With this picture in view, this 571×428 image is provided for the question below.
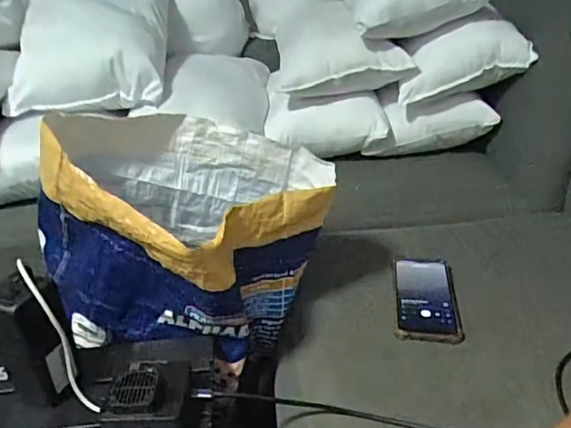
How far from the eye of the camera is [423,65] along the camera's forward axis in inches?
41.36

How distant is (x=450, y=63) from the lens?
1.040 meters

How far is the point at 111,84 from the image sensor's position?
1034mm

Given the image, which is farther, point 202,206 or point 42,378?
point 202,206

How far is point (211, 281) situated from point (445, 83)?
2.378 ft

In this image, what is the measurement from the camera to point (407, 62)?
105.9 centimetres

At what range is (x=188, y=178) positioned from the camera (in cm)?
75.0

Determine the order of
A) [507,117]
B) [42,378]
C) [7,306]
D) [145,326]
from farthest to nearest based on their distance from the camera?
[507,117], [145,326], [42,378], [7,306]

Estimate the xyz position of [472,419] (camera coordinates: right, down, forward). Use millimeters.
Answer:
(193, 212, 560)

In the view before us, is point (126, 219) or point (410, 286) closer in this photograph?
point (126, 219)

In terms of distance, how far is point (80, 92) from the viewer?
104.7cm

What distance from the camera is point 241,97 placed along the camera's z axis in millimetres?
1230

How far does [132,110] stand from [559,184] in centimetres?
81.3

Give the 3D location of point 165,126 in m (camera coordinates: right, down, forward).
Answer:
(-0.155, -0.113, 0.698)

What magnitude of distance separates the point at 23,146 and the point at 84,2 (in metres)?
0.287

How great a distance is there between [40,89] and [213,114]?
0.359 metres

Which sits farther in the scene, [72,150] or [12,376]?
[72,150]

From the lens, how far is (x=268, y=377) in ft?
2.343

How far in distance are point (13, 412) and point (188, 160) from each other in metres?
0.361

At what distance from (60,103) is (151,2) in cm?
28.3

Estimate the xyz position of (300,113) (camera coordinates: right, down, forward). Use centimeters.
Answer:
(3.0, -20.5, 111.0)

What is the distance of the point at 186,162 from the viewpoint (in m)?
0.736

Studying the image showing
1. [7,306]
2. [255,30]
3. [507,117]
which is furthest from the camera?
[255,30]
